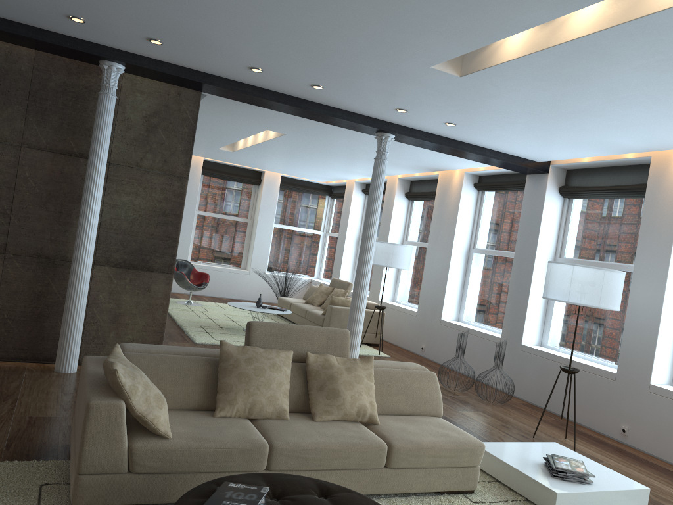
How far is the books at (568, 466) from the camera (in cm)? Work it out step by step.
Edges: (547, 460), (587, 470)
Real span: about 29.4 cm
Span in pixels = sqrt((587 - 547)^2 + (470 - 460)^2) = 41 px
Focal length: about 580 px
Distance = focal length * real span / span in pixels = 580 * 29.4 / 41 = 415.9 cm
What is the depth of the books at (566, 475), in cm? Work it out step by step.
Edges: (545, 464), (590, 481)
Real span: about 34.9 cm
Span in pixels = sqrt((590 - 545)^2 + (481 - 464)^2) = 48 px
Distance = focal length * real span / span in pixels = 580 * 34.9 / 48 = 421.7 cm
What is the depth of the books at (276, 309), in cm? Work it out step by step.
Edges: (264, 306), (287, 311)
Real span: about 37.7 cm
Span in pixels = sqrt((287 - 264)^2 + (311 - 306)^2) = 24 px
Distance = focal length * real span / span in pixels = 580 * 37.7 / 24 = 911.1 cm
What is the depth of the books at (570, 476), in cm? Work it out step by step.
Edges: (550, 471), (586, 480)
Real span: about 26.9 cm
Span in pixels = sqrt((586 - 550)^2 + (480 - 471)^2) = 37 px
Distance = focal length * real span / span in pixels = 580 * 26.9 / 37 = 421.7 cm
